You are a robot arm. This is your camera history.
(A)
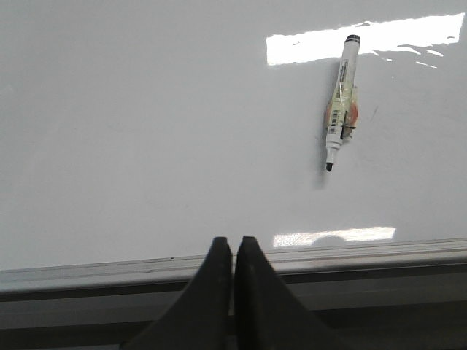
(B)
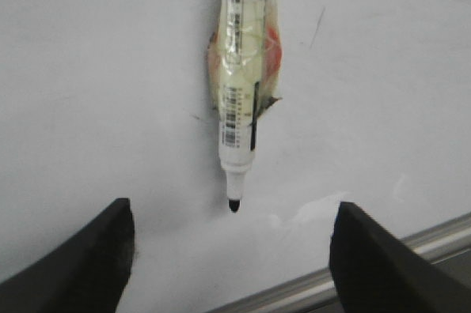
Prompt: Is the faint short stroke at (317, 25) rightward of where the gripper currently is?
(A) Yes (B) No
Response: A

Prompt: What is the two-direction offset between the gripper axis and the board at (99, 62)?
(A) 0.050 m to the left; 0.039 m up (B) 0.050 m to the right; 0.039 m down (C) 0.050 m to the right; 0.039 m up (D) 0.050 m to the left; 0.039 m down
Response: A

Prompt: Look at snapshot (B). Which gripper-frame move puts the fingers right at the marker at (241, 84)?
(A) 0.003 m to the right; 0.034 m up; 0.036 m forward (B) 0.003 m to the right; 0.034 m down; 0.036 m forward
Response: A

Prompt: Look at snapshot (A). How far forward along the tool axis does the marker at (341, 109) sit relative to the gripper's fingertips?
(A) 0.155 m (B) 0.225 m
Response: B

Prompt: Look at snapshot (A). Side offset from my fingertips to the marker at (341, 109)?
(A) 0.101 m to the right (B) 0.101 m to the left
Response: A

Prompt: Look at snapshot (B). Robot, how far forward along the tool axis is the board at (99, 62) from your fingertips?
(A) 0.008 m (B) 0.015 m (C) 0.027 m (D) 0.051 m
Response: D

